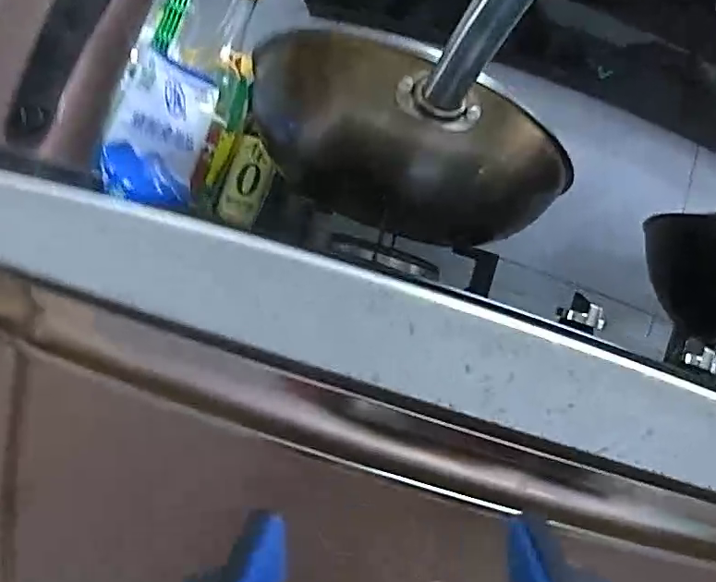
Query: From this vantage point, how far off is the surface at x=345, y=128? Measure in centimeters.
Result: 44.0 cm.
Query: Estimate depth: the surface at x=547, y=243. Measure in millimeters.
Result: 792 mm.
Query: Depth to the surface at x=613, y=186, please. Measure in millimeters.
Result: 782 mm.
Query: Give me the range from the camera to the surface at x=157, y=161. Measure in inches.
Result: 20.4 in.
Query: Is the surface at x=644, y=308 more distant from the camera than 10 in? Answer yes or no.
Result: Yes.
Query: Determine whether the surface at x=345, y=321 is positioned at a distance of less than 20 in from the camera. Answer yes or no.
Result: Yes.
